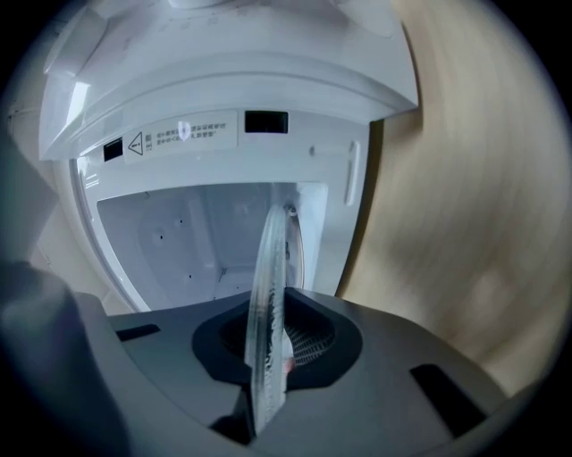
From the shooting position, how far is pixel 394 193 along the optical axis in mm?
77

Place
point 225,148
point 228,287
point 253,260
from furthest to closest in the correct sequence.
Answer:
point 253,260 → point 228,287 → point 225,148

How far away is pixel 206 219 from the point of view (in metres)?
0.30

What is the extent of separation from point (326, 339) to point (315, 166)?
0.09 metres

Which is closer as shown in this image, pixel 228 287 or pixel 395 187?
pixel 395 187

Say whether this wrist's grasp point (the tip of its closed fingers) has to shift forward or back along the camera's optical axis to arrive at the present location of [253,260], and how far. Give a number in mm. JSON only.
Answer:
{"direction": "forward", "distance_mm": 291}

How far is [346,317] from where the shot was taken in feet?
0.21

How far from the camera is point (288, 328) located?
94 mm

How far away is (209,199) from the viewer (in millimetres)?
304

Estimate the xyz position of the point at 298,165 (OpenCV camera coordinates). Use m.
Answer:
(0.007, -0.032, 0.067)

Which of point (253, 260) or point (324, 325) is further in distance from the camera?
point (253, 260)

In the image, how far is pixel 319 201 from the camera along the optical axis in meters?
0.09

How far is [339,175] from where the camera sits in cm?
7.3

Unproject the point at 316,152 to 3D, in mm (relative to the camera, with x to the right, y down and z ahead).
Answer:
(17, -39, 66)

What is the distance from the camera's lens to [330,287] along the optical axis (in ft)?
0.38

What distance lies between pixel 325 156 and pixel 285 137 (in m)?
0.02

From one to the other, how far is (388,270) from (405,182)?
6.4 centimetres

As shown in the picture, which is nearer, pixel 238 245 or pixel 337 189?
pixel 337 189

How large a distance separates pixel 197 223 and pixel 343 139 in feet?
1.02

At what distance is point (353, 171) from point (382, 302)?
103mm

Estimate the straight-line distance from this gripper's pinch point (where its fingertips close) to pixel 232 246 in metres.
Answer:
0.30

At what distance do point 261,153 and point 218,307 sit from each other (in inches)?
3.52

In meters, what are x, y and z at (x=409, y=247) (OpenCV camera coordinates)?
(0.080, 0.014, 0.068)

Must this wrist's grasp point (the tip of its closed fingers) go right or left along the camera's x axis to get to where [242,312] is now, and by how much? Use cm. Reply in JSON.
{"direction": "left", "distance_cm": 1.9}

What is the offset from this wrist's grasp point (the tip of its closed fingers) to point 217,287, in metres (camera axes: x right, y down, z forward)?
(-0.173, 0.111, 0.212)

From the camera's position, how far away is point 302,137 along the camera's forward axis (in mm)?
62

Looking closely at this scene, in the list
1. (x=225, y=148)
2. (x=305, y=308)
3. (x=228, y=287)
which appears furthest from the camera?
(x=228, y=287)
